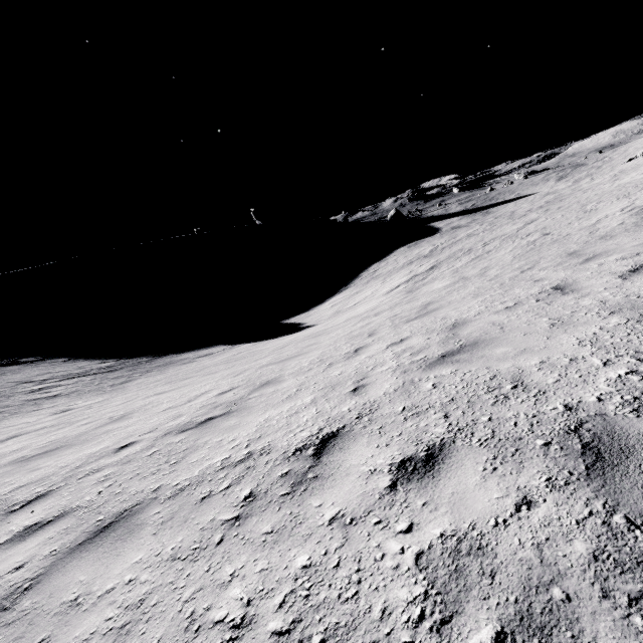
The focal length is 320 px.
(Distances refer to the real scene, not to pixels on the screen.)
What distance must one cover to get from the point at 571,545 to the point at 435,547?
2.13ft

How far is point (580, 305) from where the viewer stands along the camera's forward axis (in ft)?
16.0

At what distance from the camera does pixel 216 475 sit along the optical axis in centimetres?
341

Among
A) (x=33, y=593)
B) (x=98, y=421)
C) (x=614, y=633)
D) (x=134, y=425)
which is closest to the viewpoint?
(x=614, y=633)

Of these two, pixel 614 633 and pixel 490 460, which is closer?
pixel 614 633

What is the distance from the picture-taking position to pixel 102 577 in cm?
241

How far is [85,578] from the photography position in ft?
8.06

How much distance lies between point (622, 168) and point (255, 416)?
46287 millimetres

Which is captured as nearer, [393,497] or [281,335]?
[393,497]

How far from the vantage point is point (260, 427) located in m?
4.43

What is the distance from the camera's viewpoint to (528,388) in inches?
122

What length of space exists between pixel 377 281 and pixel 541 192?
3550 centimetres

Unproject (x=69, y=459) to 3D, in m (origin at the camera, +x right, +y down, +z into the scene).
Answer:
(-4.47, 2.46, 5.71)

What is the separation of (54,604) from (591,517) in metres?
3.51

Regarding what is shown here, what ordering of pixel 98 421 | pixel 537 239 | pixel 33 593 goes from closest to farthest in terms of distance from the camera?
1. pixel 33 593
2. pixel 98 421
3. pixel 537 239

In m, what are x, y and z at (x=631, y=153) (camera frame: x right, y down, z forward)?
(38.47, -20.89, 39.91)

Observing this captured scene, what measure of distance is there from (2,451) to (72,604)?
8.10 meters

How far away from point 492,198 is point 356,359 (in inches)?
2641

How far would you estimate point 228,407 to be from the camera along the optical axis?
6078 millimetres

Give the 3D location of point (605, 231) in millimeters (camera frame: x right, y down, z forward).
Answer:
(9159, -2902, 10375)

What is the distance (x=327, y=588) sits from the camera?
1762 millimetres

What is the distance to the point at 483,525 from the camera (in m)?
1.83

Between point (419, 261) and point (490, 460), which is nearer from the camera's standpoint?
point (490, 460)
